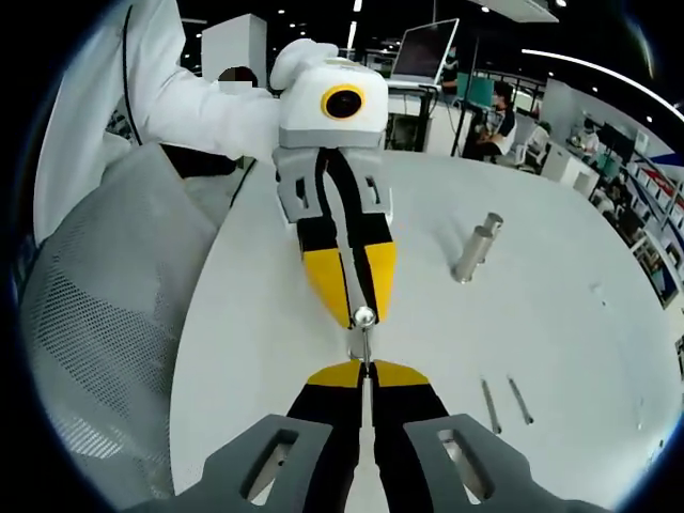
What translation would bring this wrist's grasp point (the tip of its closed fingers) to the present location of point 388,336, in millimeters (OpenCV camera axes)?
(24, 1, 60)

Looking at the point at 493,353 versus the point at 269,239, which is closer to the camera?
the point at 493,353

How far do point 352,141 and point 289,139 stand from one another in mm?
45

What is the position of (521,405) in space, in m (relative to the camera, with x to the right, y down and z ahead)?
(0.148, 0.128, 0.130)

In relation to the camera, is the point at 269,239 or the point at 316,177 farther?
the point at 269,239

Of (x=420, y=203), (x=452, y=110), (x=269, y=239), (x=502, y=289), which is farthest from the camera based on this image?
(x=452, y=110)

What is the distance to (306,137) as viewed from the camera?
0.136 metres

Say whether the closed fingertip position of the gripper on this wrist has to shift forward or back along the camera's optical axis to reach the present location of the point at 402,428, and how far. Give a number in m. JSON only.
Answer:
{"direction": "back", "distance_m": 0.070}

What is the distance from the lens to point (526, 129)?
5.932 ft

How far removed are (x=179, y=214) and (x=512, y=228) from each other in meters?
0.495

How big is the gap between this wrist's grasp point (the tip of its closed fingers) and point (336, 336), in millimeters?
62

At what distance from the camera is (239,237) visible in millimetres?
264

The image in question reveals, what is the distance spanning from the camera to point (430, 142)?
5.926 ft

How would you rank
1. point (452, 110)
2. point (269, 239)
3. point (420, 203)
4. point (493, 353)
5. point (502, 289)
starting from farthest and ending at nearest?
1. point (452, 110)
2. point (420, 203)
3. point (269, 239)
4. point (502, 289)
5. point (493, 353)

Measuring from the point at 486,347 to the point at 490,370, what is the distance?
0.023 metres

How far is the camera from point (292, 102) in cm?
11.2

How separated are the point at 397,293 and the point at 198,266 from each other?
24.5 centimetres

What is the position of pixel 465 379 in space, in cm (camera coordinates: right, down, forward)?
(9.2, 9.9, 15.5)

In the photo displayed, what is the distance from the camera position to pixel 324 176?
37.9 cm

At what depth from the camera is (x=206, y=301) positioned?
7.71 inches

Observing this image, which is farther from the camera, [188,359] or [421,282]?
[421,282]

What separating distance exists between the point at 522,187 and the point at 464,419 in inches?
23.82

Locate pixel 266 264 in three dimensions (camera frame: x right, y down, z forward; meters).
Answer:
(-0.097, 0.003, 0.235)

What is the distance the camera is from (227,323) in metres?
0.183

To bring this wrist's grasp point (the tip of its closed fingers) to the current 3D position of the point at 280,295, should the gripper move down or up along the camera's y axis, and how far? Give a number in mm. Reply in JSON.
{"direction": "up", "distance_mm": 29}

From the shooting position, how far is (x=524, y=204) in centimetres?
37.9

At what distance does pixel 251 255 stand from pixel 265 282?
0.153 ft
